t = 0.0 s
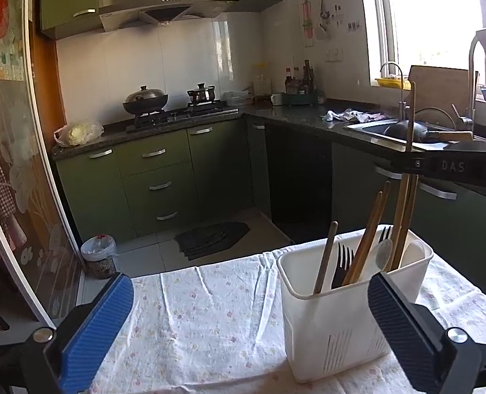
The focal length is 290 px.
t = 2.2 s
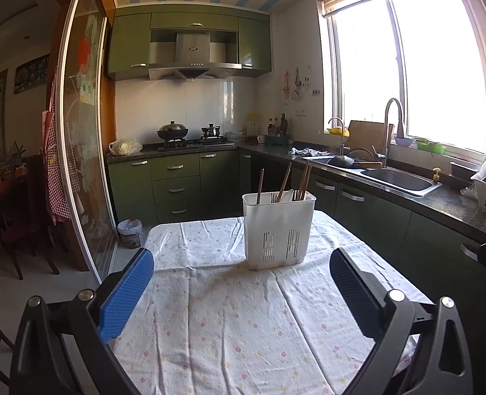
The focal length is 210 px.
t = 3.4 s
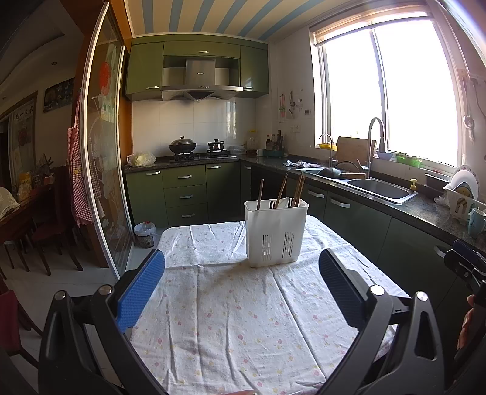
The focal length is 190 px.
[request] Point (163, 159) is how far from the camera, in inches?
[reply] 80.9 in.
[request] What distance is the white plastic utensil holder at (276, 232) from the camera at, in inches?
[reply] 16.5 in.
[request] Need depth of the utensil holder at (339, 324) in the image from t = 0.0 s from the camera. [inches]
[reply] 8.9 in.
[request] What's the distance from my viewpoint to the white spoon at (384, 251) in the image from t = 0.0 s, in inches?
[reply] 10.5 in.
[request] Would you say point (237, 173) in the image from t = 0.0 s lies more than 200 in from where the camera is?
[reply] No.
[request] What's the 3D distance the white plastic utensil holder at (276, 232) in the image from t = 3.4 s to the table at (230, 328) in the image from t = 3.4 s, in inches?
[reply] 9.1 in.
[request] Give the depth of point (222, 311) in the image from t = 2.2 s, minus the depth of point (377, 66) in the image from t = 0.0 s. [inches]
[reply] -42.4 in.
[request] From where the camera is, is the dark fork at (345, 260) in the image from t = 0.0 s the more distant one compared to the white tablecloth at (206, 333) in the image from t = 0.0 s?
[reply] No.
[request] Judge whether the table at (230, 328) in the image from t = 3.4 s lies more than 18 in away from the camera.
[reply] No.
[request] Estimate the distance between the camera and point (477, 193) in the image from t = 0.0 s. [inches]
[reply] 20.8 in.
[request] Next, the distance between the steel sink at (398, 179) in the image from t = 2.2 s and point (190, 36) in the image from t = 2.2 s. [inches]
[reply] 89.0 in.
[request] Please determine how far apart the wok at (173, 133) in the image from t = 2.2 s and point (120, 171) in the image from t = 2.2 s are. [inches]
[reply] 25.1 in.
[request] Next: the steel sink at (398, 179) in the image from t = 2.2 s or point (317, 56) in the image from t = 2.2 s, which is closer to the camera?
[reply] The steel sink at (398, 179) in the image from t = 2.2 s.
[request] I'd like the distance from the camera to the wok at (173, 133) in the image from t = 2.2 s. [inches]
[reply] 76.7 in.
